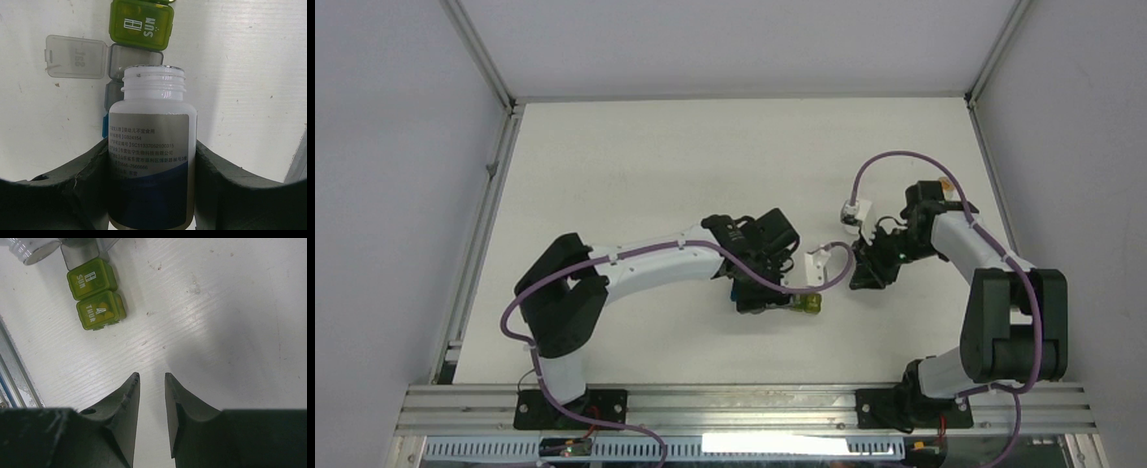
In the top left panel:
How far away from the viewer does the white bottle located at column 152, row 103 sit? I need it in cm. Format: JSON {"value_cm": 9.7}
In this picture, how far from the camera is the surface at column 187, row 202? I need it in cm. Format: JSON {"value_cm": 10.2}
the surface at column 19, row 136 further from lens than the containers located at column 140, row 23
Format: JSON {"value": true}
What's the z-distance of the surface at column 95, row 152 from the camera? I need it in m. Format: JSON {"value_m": 0.104}
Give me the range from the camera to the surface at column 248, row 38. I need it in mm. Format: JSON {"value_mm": 153}
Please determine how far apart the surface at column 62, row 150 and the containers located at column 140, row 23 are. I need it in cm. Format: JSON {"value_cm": 15.7}
